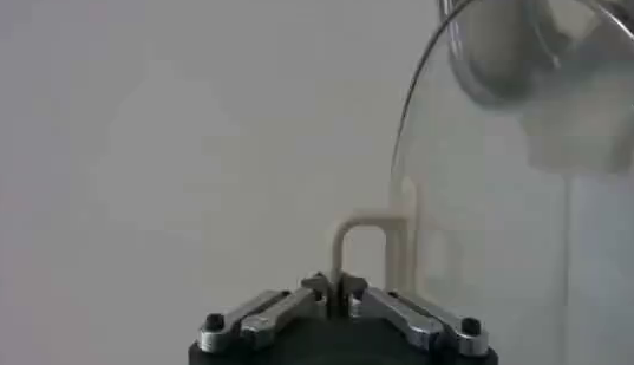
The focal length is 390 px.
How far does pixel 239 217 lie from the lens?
56.4 cm

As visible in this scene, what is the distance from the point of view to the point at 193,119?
54.2cm

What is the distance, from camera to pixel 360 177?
545 millimetres

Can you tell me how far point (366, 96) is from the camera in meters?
0.525

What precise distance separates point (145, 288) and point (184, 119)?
10.50 inches

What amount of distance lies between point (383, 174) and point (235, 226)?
225mm

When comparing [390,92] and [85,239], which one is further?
[85,239]

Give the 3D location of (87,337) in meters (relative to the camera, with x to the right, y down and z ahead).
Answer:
(-0.366, 0.247, 0.612)

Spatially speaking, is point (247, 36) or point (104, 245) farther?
point (104, 245)

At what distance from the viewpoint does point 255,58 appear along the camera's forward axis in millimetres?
524

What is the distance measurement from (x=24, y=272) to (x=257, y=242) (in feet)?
1.206

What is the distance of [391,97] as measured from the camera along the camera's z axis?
52.5 cm

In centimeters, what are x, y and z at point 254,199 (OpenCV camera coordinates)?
(-9.0, 2.4, 55.8)

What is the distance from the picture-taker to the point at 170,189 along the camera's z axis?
0.562m

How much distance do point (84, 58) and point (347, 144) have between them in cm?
38.1

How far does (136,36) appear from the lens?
1.712 feet

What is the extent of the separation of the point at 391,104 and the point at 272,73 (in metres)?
0.166

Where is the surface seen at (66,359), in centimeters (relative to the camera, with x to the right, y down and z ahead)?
(-40.5, 28.7, 62.0)

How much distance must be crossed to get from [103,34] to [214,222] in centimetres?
29.8

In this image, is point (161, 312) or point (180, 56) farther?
point (161, 312)

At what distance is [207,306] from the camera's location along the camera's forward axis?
0.589 meters
